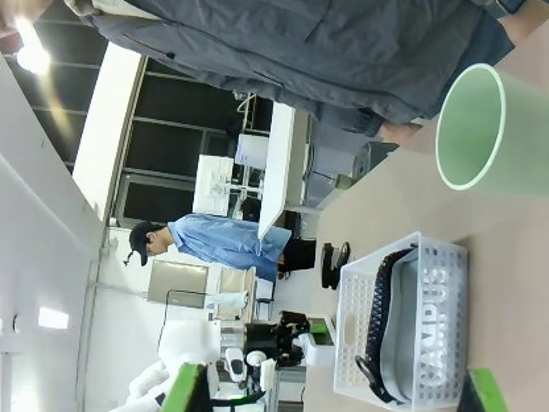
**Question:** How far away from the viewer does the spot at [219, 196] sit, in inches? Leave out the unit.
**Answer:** 187.1

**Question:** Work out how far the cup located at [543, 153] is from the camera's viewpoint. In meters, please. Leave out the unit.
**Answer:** 0.272

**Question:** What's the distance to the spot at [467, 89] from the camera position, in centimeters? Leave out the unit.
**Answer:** 31.3

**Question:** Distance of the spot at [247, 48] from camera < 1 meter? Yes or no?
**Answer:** Yes

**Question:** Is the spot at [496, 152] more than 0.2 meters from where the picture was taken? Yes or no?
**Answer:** Yes

